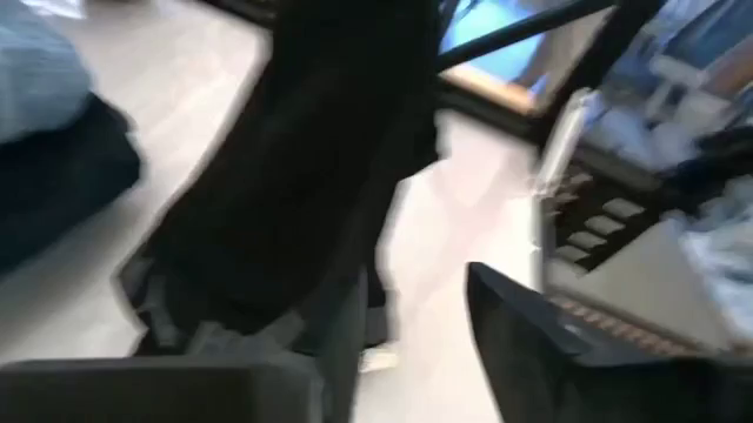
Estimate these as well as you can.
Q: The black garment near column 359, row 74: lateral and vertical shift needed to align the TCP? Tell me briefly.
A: About 1.8 cm left and 5.6 cm up.
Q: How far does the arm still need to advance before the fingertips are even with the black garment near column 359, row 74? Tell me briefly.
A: Roughly 5.3 cm.
